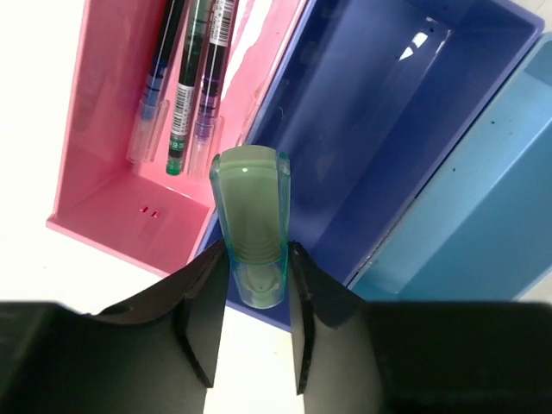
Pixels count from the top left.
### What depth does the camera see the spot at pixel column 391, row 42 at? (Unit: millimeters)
approximately 176 mm

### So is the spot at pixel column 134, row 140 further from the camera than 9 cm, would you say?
yep

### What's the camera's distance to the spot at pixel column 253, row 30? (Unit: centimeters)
approximately 18.1 cm

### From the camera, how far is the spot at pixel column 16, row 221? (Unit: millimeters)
approximately 265 mm

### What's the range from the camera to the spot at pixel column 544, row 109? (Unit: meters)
approximately 0.182 m

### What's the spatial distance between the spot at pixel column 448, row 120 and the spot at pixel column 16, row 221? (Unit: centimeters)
approximately 30.5 cm

